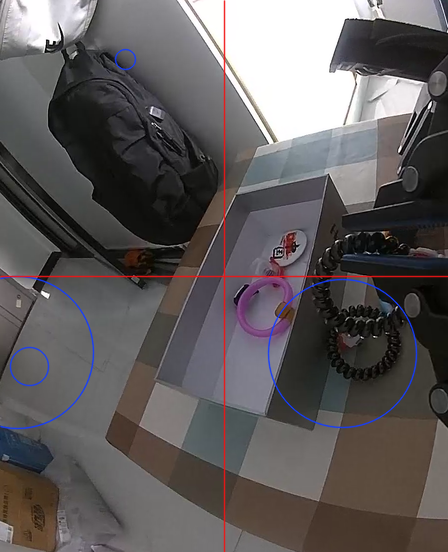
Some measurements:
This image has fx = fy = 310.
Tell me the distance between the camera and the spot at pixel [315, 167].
Depth: 33.1 centimetres.

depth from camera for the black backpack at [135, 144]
The black backpack at [135, 144] sits about 49.5 centimetres away.

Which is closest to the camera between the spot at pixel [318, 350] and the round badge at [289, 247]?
The spot at pixel [318, 350] is in front.

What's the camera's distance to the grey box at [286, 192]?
About 25.1 centimetres.

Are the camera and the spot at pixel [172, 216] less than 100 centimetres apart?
Yes

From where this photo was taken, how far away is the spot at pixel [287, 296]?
It's roughly 23.8 centimetres from the lens.

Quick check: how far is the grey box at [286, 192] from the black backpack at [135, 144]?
Best guess: 35.9 centimetres.

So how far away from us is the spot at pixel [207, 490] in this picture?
Somewhere near 19.5 centimetres.

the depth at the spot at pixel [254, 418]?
Maybe 21.1 centimetres.

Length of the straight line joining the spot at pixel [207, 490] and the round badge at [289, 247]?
About 22.1 centimetres apart.

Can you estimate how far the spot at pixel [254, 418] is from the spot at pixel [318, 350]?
About 7.3 centimetres, straight-line.

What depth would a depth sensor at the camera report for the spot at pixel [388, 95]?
Depth: 104.4 centimetres.

